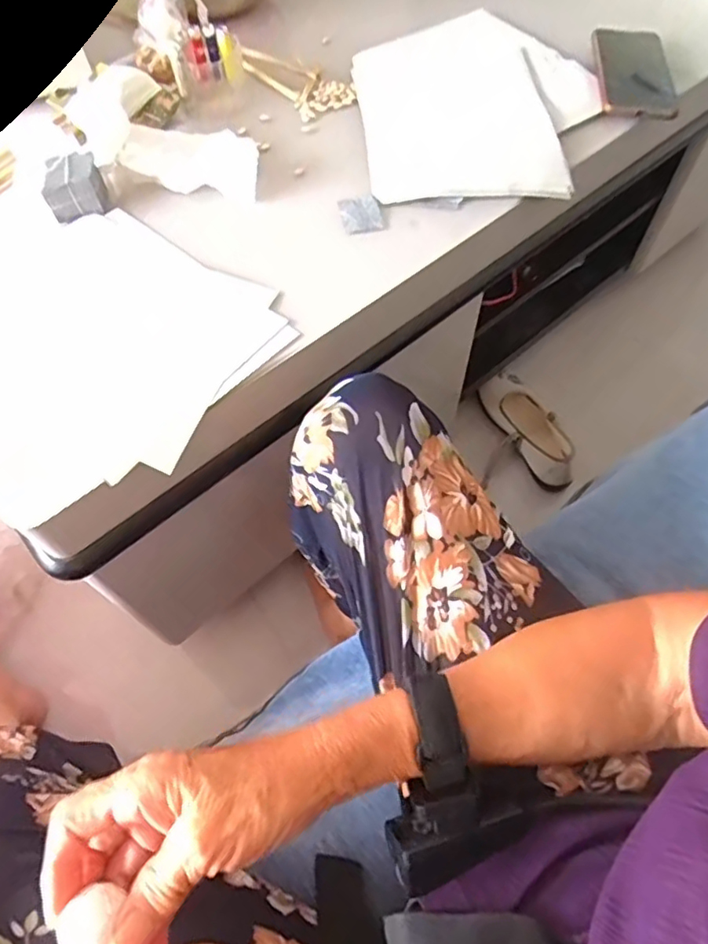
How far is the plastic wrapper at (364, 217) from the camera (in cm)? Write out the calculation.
Opposite edges: (340, 219), (383, 211)
Actual size ≈ 4.1 cm
Size in pixels = √((383 − 340)² + (219 − 211)²) = 44 px
Focal length ≈ 590 px
Depth = focal length × actual size ÷ size in pixels = 590 × 4.1 ÷ 44 = 55.0 cm
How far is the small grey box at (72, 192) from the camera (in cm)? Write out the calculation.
Opposite edges: (59, 156), (77, 220)
Actual size ≈ 6.3 cm
Size in pixels = √((77 − 59)² + (220 − 156)²) = 66 px
Depth = focal length × actual size ÷ size in pixels = 590 × 6.3 ÷ 66 = 56.3 cm
